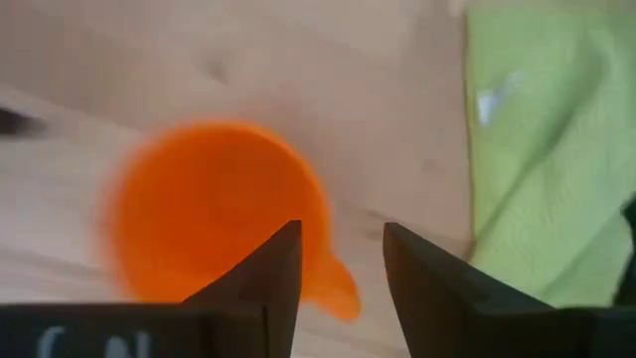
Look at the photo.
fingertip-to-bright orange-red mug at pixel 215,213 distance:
4 inches.
